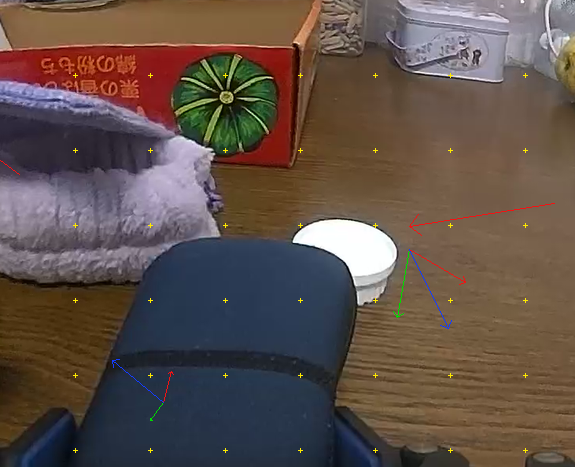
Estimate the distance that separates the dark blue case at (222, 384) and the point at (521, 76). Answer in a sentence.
As the crow flies, the dark blue case at (222, 384) to the point at (521, 76) is 0.564 m.
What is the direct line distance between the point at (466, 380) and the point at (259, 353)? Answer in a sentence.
The real-world distance between the point at (466, 380) and the point at (259, 353) is approximately 0.093 m.
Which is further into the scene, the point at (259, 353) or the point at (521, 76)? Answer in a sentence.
Seen from the camera, of the point at (259, 353) and the point at (521, 76) the further one is the point at (521, 76).
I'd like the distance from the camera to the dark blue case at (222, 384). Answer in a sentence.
The dark blue case at (222, 384) has a depth from the camera of 0.129 m.
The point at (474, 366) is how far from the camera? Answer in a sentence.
Seen from the camera, the point at (474, 366) lies at a depth of 0.201 m.
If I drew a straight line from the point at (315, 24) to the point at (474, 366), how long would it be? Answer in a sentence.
The straight-line distance between the point at (315, 24) and the point at (474, 366) is 0.248 m.
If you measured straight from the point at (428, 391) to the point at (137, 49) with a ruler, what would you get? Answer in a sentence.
A straight line from the point at (428, 391) to the point at (137, 49) would be 0.232 m long.
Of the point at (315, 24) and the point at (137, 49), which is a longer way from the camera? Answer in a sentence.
Of the point at (315, 24) and the point at (137, 49), the camera is farther from the point at (315, 24).
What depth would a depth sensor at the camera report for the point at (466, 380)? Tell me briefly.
The point at (466, 380) sits 0.196 m from the camera.
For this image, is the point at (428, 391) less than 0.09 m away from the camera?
no
